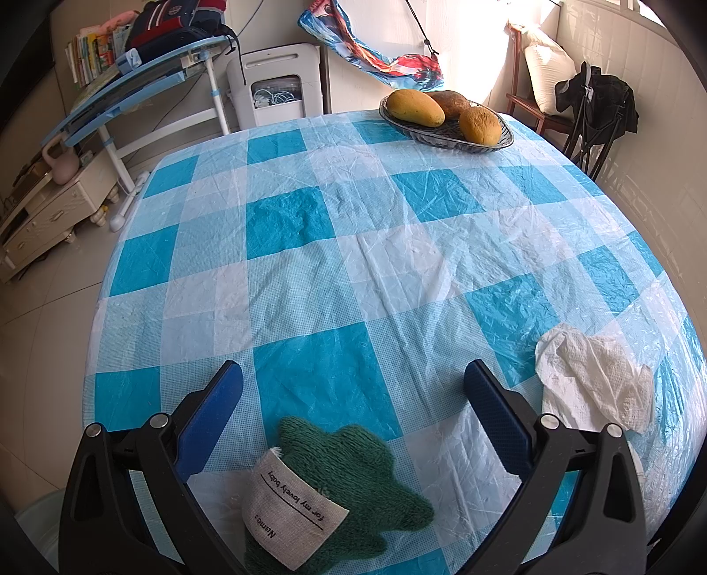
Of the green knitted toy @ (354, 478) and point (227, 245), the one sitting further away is point (227, 245).
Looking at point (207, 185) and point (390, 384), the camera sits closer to point (390, 384).
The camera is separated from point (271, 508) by 62 millimeters.
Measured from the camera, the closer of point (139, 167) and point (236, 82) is point (236, 82).
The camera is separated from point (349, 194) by 183 millimeters.
